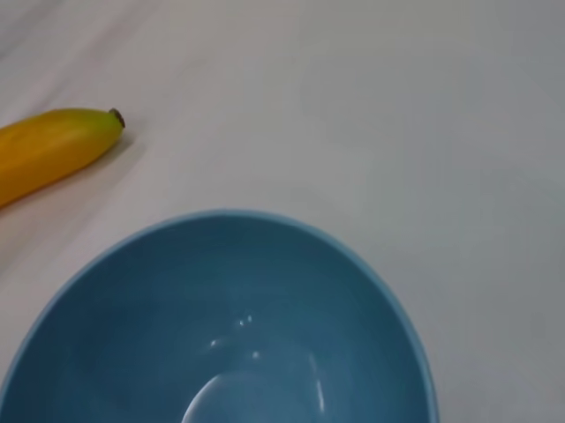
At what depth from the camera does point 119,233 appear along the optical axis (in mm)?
295

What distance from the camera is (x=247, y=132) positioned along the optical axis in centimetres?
31.6

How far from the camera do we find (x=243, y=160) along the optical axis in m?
0.306

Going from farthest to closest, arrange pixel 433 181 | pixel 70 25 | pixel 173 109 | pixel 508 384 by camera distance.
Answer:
pixel 70 25 → pixel 173 109 → pixel 433 181 → pixel 508 384

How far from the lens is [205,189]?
300mm

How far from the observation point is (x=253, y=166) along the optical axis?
302mm

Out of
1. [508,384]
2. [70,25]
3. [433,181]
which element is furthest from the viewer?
[70,25]

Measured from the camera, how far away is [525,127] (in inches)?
11.09

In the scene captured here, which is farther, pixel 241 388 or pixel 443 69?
pixel 443 69

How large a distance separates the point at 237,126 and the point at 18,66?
0.184m

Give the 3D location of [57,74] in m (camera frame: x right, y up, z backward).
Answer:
(-0.160, 0.096, -0.374)

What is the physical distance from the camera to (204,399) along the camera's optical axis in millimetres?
232

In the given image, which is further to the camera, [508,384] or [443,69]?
[443,69]

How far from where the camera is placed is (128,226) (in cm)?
29.6

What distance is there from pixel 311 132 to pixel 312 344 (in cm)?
13.0

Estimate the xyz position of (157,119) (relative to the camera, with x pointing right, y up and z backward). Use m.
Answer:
(-0.082, 0.058, -0.335)

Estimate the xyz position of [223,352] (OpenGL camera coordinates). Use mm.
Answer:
(-28, -62, -235)

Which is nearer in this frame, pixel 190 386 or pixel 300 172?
pixel 190 386

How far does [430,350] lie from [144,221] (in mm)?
164

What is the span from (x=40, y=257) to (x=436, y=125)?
229 millimetres

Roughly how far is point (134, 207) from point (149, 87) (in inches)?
3.65

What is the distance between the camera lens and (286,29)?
0.355m

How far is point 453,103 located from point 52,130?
8.84 inches
